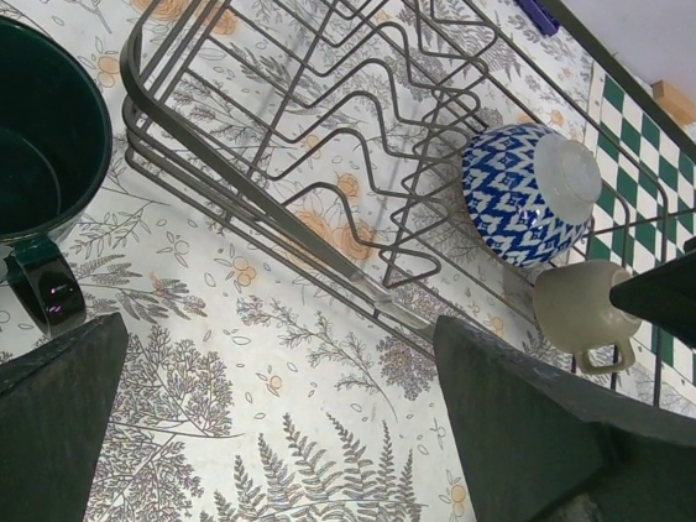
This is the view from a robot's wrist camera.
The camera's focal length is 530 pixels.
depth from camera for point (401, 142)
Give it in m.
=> 0.419 meters
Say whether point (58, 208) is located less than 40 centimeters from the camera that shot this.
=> yes
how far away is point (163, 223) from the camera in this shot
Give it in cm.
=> 28.9 centimeters
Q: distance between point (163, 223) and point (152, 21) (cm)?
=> 13.0 centimeters
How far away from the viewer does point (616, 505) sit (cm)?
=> 7.2 centimeters
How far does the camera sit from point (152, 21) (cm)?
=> 31.4 centimeters
